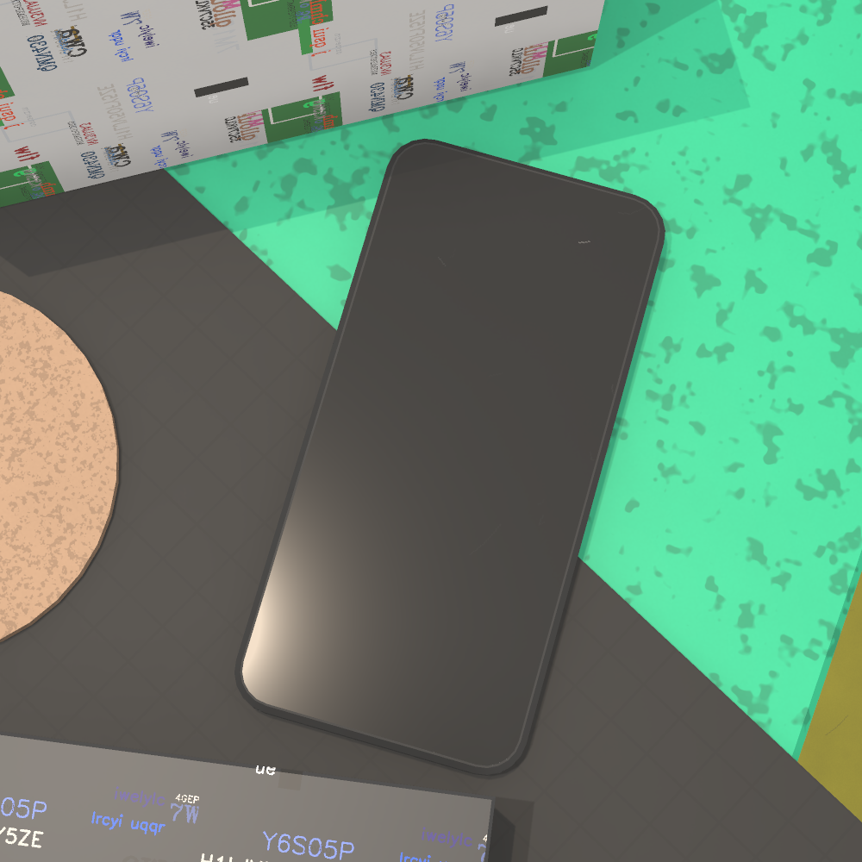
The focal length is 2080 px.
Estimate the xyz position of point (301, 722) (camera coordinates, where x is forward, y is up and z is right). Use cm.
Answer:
(49.4, -6.9, -3.1)

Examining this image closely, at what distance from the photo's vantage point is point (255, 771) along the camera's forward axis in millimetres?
458

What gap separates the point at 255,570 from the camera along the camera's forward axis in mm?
508

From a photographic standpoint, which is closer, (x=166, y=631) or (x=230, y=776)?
(x=230, y=776)

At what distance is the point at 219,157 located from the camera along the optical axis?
1.746 ft

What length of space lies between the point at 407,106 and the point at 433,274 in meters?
0.046

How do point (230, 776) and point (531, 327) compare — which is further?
point (531, 327)

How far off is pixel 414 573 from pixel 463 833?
0.071 metres

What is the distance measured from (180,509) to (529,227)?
0.364 feet

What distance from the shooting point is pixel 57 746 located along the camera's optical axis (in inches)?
18.04

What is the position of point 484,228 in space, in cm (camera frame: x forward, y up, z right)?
(51.7, 5.0, 1.3)

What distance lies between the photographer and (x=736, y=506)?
515mm

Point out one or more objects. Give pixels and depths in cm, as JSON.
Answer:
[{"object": "phone", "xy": [452, 458], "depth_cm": 50.6}]

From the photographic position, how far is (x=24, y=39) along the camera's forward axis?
1.421 ft

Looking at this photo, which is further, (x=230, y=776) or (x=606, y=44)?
(x=606, y=44)

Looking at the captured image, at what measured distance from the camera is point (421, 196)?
20.43 inches

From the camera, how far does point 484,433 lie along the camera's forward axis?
0.507m
